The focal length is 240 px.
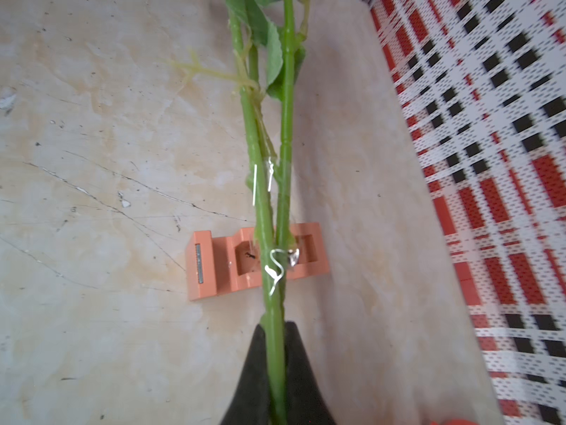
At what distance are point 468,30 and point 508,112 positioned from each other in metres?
0.160

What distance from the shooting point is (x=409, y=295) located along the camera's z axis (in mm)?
336

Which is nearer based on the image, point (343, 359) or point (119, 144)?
point (119, 144)

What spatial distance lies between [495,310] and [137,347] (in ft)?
1.639

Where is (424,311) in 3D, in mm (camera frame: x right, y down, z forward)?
(196, 127, 340)

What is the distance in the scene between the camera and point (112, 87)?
0.235 metres

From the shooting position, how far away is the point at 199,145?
259mm

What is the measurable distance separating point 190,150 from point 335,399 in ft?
0.925

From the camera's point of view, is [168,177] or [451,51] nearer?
[168,177]

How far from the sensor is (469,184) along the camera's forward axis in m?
0.425

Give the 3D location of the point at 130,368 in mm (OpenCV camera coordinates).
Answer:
(-116, 110, 177)

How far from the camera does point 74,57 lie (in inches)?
8.91

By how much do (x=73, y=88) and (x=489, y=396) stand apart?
0.615 m

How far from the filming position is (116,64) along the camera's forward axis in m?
0.244

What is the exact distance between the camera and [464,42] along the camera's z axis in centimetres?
42.7

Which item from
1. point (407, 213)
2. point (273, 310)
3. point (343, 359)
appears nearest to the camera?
point (273, 310)

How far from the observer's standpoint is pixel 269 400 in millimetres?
66

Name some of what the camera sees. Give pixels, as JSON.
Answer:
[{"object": "green stems", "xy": [261, 184]}, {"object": "peach-orange tape dispenser", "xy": [254, 261]}]
